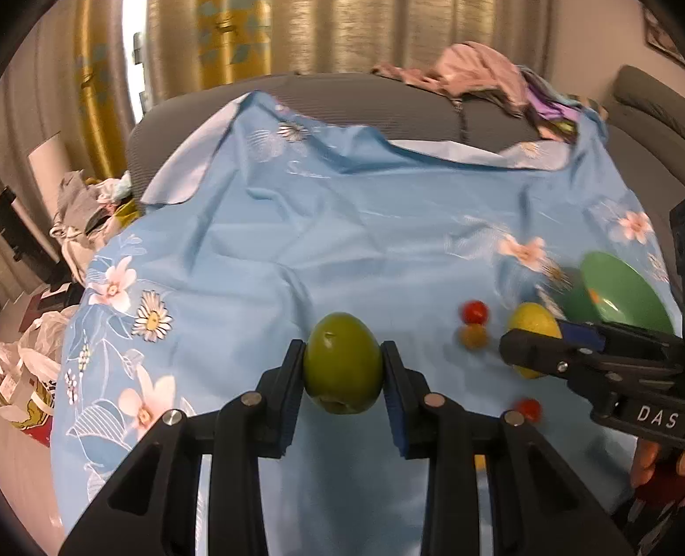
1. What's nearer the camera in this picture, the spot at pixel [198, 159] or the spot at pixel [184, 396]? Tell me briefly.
Going with the spot at pixel [184, 396].
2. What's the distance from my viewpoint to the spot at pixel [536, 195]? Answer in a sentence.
It's about 43.6 centimetres away.
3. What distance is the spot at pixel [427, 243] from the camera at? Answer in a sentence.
The spot at pixel [427, 243] sits about 30.7 centimetres away.
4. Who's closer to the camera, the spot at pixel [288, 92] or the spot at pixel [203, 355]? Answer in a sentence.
The closer one is the spot at pixel [203, 355].
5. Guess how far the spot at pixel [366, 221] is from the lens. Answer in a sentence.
I'd estimate 36.7 centimetres.
